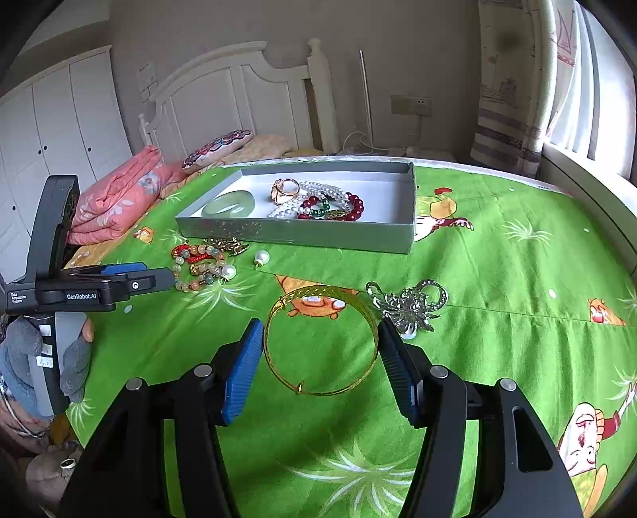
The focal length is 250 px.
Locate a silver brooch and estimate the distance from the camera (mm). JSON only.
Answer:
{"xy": [410, 307], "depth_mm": 158}

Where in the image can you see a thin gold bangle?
[321,343]

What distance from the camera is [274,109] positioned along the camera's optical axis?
102.4 cm

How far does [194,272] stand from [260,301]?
92 mm

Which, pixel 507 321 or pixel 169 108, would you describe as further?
pixel 169 108

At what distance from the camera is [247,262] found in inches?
9.30

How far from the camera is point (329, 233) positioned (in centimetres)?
22.4

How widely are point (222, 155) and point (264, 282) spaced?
0.940 m

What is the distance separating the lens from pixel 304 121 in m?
1.029

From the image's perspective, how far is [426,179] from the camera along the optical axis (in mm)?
336

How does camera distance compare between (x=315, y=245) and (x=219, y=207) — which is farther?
(x=219, y=207)

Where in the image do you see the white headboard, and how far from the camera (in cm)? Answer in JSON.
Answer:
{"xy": [239, 92], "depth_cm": 100.4}

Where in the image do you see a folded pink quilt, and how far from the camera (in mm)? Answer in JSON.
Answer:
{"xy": [120, 195], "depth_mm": 801}

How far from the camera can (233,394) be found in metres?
0.069

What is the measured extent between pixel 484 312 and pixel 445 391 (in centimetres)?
12.1

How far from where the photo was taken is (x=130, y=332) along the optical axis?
0.182m

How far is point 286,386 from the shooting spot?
0.448 feet

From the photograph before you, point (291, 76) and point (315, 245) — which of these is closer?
point (315, 245)

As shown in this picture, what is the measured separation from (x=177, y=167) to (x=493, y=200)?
4.691 ft

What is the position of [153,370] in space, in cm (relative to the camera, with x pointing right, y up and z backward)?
(-13.4, -8.6, -15.0)

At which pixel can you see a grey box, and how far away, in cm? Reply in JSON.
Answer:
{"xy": [295, 235], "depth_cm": 23.9}

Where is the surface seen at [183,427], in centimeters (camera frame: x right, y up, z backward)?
(-3.5, -4.2, -4.6)
